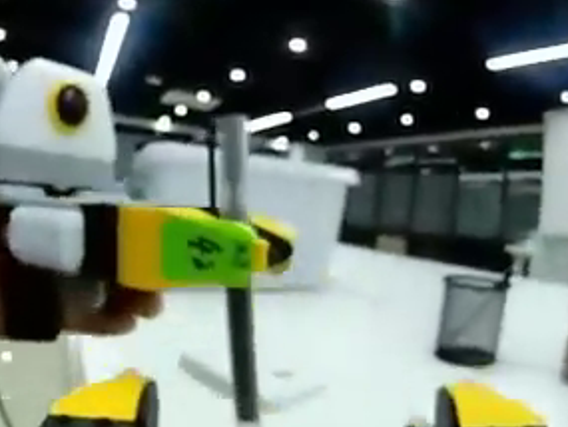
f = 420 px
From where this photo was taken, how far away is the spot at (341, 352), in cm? about 46.9 centimeters
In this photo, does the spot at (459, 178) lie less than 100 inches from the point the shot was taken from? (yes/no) no
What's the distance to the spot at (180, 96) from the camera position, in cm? about 569.1 centimeters
